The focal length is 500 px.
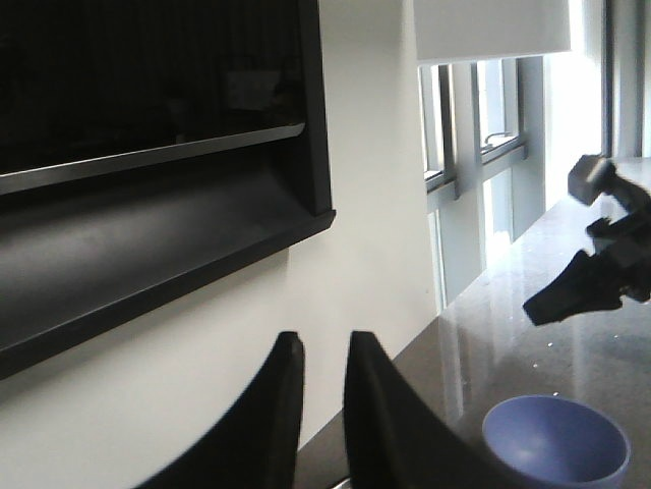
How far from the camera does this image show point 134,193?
422mm

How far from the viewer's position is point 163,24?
435 mm

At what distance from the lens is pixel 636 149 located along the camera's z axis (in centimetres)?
213.2

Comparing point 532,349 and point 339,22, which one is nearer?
point 339,22

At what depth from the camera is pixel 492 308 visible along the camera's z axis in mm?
999

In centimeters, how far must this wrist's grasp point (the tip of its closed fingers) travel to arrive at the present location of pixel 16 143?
32.4

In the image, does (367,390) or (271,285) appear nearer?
(367,390)

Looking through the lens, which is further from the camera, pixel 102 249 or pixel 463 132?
pixel 463 132

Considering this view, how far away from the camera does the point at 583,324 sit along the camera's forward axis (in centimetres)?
90.2

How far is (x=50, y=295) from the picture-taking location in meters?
0.353

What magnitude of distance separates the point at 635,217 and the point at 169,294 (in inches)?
16.29

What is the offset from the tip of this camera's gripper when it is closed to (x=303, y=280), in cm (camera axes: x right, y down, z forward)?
(-2.9, 4.1, 53.8)

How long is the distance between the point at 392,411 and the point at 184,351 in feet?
1.563

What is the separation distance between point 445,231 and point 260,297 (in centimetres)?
128.0

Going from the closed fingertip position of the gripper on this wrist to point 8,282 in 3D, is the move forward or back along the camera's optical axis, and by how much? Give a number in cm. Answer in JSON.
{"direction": "forward", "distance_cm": 22.3}

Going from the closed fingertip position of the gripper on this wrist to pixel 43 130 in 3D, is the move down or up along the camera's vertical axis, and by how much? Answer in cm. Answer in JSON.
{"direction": "up", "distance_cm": 9.9}

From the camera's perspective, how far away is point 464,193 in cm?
170.2

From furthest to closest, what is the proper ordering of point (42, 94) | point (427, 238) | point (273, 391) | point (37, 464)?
point (427, 238) → point (37, 464) → point (42, 94) → point (273, 391)

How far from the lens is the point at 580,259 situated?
1.564 feet

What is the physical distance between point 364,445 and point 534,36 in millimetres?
1744

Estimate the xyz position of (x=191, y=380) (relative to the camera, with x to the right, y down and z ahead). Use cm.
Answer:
(-14.0, 16.3, 52.6)

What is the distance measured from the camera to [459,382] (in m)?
0.779

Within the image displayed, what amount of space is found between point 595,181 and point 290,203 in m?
0.296

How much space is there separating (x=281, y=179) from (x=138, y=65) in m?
0.187

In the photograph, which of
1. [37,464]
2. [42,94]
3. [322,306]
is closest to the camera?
[42,94]

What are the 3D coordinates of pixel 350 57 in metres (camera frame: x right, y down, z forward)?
(0.033, -0.223, 0.675)

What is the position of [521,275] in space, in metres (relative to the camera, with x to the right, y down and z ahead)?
(0.440, 0.115, 1.136)
